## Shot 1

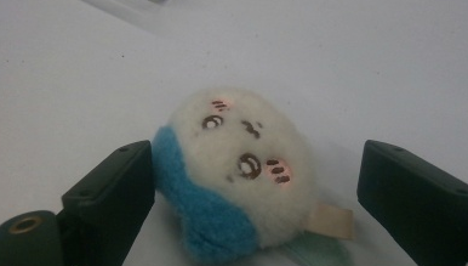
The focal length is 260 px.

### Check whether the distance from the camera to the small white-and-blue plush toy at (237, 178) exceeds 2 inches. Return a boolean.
true

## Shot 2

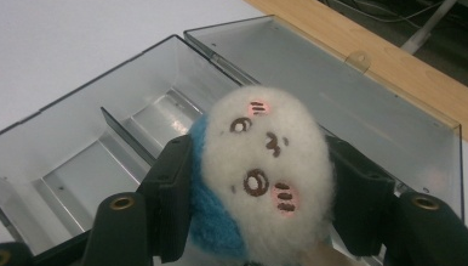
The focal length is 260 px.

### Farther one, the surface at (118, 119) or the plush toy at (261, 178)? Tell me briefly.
The surface at (118, 119) is the farther one.

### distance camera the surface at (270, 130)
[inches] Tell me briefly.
That's 3.1 inches.

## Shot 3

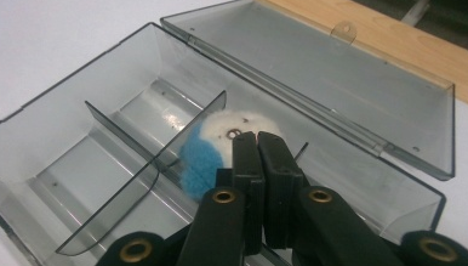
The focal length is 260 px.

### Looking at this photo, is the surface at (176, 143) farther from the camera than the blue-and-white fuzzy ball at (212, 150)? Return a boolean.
true

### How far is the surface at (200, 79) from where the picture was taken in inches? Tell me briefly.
7.1 inches or so.

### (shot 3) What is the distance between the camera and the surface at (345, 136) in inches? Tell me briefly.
Around 5.0 inches.

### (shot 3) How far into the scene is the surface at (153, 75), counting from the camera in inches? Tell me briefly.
7.6 inches.

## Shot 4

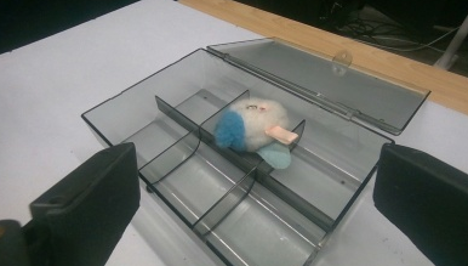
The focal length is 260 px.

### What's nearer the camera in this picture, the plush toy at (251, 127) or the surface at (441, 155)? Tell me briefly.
That would be the plush toy at (251, 127).

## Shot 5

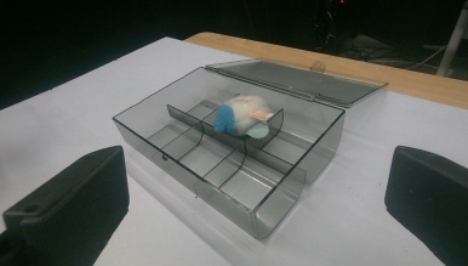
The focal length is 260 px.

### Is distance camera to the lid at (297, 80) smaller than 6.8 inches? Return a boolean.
false

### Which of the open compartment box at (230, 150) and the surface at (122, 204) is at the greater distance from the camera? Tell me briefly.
The open compartment box at (230, 150) is farther.

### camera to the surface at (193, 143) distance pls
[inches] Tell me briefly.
The surface at (193, 143) sits about 10.9 inches away.

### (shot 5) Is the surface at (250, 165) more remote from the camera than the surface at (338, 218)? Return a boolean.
true

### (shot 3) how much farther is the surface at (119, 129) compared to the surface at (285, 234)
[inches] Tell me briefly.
Roughly 2.8 inches farther from the camera.

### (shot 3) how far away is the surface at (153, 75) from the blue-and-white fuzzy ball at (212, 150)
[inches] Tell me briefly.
I get 4.3 inches.

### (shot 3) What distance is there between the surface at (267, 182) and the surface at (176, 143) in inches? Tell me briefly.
About 3.1 inches apart.

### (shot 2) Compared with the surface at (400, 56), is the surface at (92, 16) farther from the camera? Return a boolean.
false

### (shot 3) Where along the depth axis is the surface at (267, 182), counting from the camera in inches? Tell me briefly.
Approximately 3.0 inches.

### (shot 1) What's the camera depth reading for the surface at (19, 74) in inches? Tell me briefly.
Close to 5.8 inches.

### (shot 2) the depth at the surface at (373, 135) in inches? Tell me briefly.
About 7.8 inches from the camera.

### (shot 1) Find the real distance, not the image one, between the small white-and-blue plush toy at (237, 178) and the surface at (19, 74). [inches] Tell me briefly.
It's about 5.7 inches.

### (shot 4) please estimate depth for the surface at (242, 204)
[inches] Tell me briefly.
About 7.3 inches from the camera.

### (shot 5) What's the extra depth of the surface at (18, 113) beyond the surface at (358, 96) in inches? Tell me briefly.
Roughly 3.7 inches.

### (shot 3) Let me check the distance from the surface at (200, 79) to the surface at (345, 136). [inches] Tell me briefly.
About 4.0 inches, straight-line.

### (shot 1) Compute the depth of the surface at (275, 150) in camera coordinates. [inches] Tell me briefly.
3.8 inches or so.

